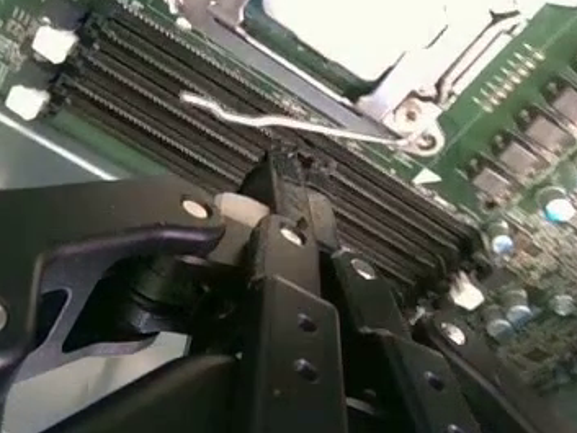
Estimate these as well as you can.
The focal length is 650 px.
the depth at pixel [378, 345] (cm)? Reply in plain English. Pixel [378, 345] sits 10.1 cm from the camera.
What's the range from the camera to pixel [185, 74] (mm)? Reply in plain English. Pixel [185, 74] sits 187 mm from the camera.
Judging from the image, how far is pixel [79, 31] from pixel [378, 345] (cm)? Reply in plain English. The 3D distance between pixel [79, 31] and pixel [378, 345] comes to 12.2 cm.
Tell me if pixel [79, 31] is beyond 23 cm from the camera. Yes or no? No
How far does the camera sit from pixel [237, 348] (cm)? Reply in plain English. Along the camera's viewing axis, pixel [237, 348] is 9.1 cm out.
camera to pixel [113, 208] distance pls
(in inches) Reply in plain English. Pixel [113, 208] appears at a camera distance of 3.8 in.
